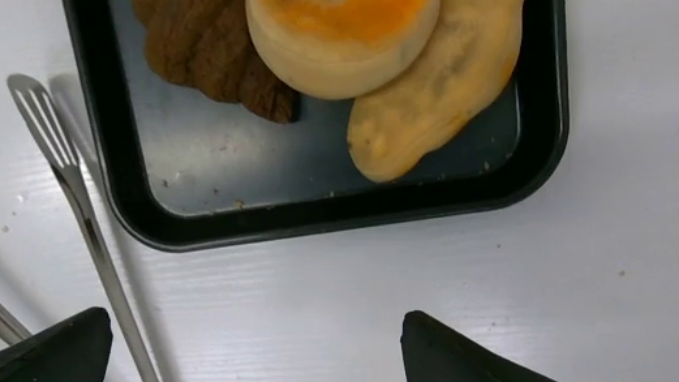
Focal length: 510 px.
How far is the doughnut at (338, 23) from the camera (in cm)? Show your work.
Real size ≈ 7.8 cm
Opposite edges: (248, 23), (435, 23)
Size in the image = 435 − 248 = 187 px
Distance = focal length × real size ÷ size in the image = 510 × 7.8 ÷ 187 = 21.3 cm
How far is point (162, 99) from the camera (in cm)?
28.8
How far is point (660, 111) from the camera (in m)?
0.257
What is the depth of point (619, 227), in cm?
27.3
